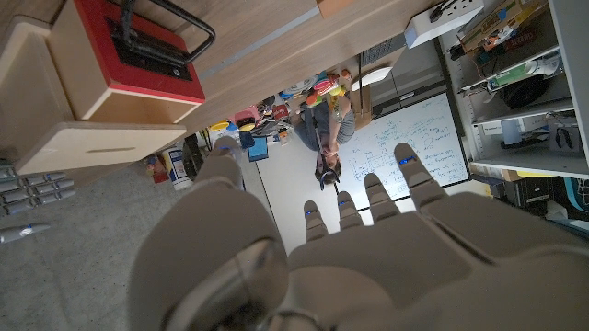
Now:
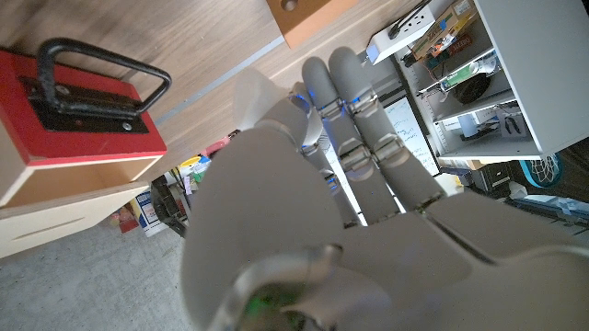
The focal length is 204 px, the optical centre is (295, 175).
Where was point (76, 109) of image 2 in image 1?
[142, 50]
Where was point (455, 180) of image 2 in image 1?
[484, 189]
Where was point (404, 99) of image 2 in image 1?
[443, 95]
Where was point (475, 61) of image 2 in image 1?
[533, 59]
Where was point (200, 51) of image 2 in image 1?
[241, 14]
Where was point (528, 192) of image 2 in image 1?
[569, 216]
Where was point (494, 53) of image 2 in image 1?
[558, 52]
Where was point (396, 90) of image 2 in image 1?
[435, 84]
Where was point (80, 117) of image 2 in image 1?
[144, 57]
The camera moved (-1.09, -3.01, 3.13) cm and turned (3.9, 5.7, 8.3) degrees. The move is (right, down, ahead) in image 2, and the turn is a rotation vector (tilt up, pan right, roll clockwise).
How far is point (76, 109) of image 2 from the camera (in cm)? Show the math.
Same point in image 1: (142, 50)
Lens distortion: small, but non-square pixels can throw off triangulation
Depth by eye ~ 17.7 cm
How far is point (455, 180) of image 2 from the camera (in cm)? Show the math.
Same point in image 1: (484, 189)
Lens distortion: small
With the camera's turn undone = (484, 189) rotated by (-3.9, -5.7, -8.3) degrees = (451, 177)
Disparity in x = 451 - 455 = -4 px, too small to triangulate
Depth by eye ~ 223.3 cm
